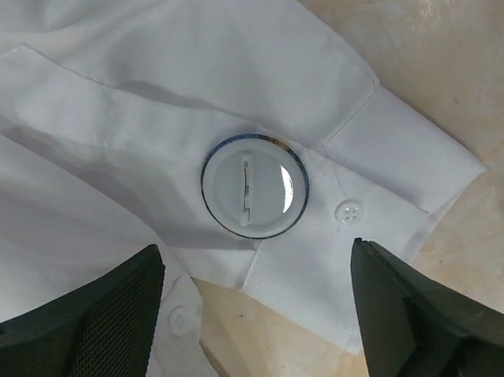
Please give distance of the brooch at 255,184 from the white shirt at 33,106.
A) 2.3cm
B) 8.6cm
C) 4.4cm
B
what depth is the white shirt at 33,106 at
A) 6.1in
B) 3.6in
A
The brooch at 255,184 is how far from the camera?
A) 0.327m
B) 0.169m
B
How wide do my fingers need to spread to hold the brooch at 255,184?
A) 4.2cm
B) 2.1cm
A
